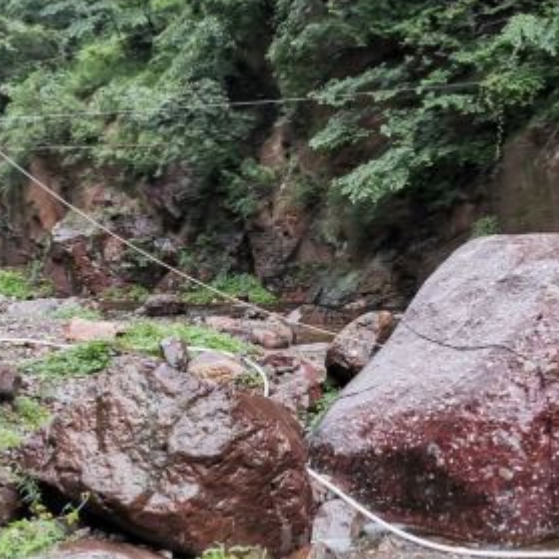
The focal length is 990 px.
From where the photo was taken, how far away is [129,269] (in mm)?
21207

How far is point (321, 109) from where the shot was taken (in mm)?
17185

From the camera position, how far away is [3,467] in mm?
6895

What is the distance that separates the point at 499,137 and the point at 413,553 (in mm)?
7648

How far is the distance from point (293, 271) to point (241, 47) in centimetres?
449

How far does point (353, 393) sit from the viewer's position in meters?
7.50

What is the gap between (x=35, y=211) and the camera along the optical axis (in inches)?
963

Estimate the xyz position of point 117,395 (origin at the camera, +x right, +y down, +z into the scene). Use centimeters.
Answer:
(-102, 73, 622)

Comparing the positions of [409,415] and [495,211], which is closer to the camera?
[409,415]

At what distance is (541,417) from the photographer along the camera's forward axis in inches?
256

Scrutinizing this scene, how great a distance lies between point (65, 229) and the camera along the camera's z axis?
22.2m

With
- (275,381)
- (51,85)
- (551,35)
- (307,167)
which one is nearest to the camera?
(275,381)

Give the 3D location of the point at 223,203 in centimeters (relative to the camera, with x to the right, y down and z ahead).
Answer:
(-113, -151, 2024)

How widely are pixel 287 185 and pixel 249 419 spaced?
40.7 feet

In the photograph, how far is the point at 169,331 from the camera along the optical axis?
39.8ft

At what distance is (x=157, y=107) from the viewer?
19.7m

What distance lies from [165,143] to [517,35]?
9568 millimetres

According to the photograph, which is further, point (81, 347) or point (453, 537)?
point (81, 347)

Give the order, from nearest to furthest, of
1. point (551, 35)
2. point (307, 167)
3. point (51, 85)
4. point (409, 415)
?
point (409, 415) < point (551, 35) < point (307, 167) < point (51, 85)

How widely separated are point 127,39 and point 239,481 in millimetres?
19075

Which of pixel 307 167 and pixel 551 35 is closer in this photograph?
pixel 551 35

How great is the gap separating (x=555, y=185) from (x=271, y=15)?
818 cm

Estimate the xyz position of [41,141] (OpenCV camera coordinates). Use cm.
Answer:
(-547, -314, 2320)
